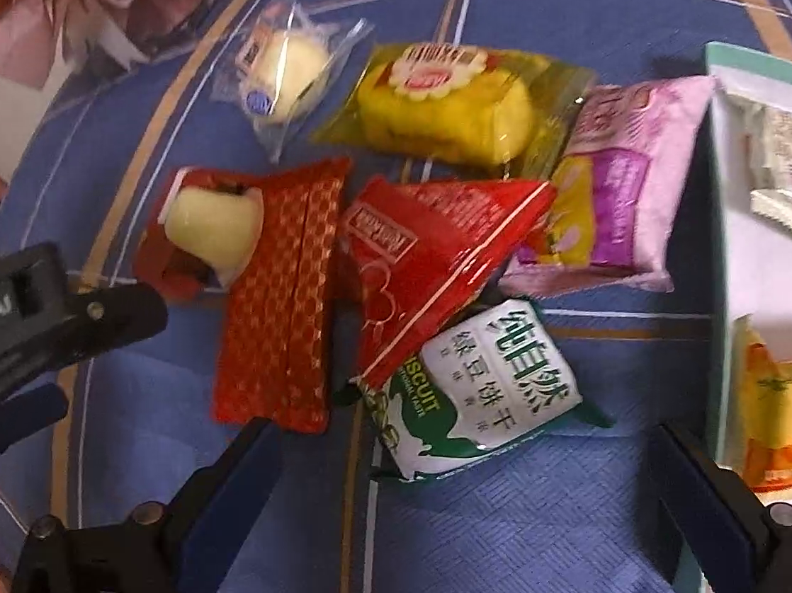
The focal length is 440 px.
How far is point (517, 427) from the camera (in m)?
0.125
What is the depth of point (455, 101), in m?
0.150
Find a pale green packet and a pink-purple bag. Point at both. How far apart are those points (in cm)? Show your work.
Pale green packet: pixel (483, 386), depth ≈ 13.0 cm
Pink-purple bag: pixel (621, 172), depth ≈ 12.4 cm
Gap in the image plane ≈ 7.8 cm
Depth gap = 13.0 - 12.4 = 0.6 cm
Distance = √(gap in the image plane² + depth gap²) = √(7.8² + 0.6²) = 7.8 cm
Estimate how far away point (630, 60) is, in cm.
19.5
